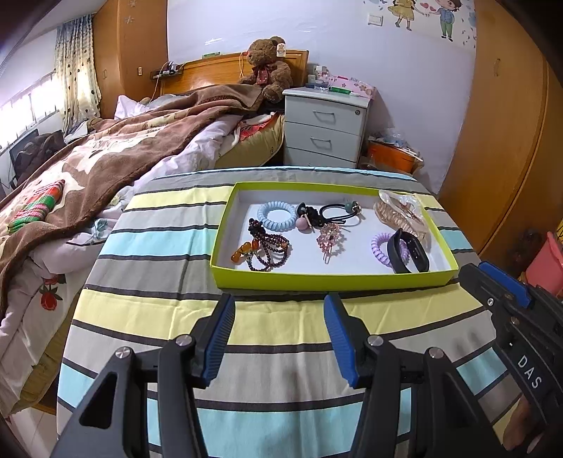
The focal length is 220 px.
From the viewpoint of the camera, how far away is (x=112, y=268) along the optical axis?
0.215 m

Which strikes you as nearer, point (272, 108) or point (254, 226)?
point (254, 226)

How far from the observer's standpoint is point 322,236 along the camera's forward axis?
0.258m

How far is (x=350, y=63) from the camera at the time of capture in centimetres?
93.7

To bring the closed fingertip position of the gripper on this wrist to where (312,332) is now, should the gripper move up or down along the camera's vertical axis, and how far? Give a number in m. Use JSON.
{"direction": "down", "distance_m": 0.045}

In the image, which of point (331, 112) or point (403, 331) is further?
point (331, 112)

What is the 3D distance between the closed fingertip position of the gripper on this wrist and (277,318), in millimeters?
68

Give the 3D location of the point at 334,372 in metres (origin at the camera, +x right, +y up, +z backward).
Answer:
(0.047, -0.109, -0.153)

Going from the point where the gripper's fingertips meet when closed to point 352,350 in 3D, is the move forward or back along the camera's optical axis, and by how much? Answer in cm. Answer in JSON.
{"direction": "back", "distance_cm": 5.8}

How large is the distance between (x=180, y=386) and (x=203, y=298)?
153mm

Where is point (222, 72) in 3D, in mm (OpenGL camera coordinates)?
(-428, 1295, -1231)

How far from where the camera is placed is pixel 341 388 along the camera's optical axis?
14.3 centimetres

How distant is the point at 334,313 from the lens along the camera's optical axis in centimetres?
9.8

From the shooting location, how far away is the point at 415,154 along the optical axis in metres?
1.014

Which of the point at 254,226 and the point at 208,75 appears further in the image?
the point at 208,75

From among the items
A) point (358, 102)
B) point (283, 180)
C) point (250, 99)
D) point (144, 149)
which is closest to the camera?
point (283, 180)

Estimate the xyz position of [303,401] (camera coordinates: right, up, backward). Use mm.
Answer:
(20, -125, -137)

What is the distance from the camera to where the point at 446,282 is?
204 mm

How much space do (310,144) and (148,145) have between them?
746 millimetres

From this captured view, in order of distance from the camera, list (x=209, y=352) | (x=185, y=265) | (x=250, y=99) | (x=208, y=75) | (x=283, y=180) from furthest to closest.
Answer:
(x=208, y=75), (x=250, y=99), (x=283, y=180), (x=185, y=265), (x=209, y=352)

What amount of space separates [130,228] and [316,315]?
0.280 meters

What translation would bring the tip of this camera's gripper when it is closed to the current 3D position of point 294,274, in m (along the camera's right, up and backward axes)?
(0.014, 0.007, -0.053)

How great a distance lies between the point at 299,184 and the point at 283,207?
39 millimetres

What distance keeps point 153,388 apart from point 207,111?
95.4cm

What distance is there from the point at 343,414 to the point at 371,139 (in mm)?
1313

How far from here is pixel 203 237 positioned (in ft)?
0.842

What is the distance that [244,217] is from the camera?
285 millimetres
